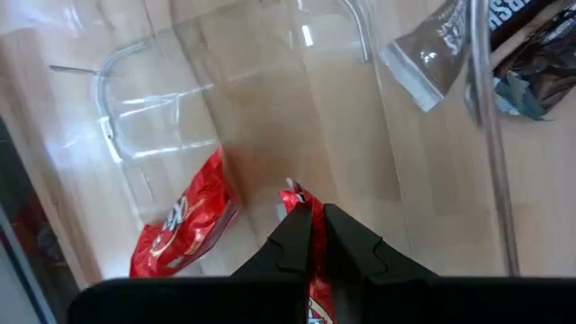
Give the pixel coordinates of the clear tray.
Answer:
[135, 117]

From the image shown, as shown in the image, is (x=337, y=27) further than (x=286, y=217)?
Yes

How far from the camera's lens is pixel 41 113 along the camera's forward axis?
167 millimetres

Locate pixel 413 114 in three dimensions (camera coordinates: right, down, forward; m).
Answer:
(0.054, -0.022, 0.129)

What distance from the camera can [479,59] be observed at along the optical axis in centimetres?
11.6

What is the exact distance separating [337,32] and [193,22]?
0.224 ft

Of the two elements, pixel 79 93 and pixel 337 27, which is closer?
pixel 337 27

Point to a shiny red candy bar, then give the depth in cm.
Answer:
[300, 200], 10.5 cm

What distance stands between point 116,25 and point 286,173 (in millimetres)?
115

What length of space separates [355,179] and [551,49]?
0.088 meters

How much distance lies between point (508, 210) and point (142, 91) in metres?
0.187

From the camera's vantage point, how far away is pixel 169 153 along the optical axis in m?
0.157

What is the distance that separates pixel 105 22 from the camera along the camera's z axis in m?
0.148

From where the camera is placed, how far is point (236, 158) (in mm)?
150

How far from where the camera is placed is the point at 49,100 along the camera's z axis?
6.47 inches

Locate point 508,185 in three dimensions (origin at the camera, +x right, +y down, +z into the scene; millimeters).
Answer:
(97, 9, 128)

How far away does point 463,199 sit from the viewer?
0.133 metres

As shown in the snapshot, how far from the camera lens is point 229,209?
0.439 ft
